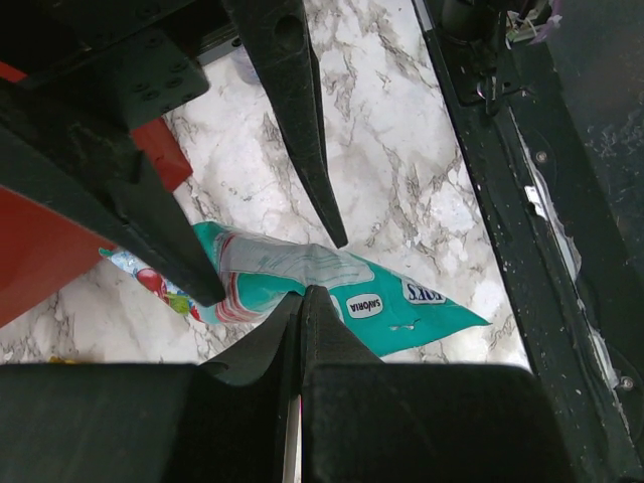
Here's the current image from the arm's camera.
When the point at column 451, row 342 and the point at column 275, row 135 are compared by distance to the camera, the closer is the point at column 451, row 342.
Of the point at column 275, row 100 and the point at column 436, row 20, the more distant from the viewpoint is the point at column 436, row 20.
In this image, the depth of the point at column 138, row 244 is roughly 0.124 metres.
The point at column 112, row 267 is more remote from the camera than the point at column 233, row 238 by 0.284 metres.
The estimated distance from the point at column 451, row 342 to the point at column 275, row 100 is 0.355 metres.
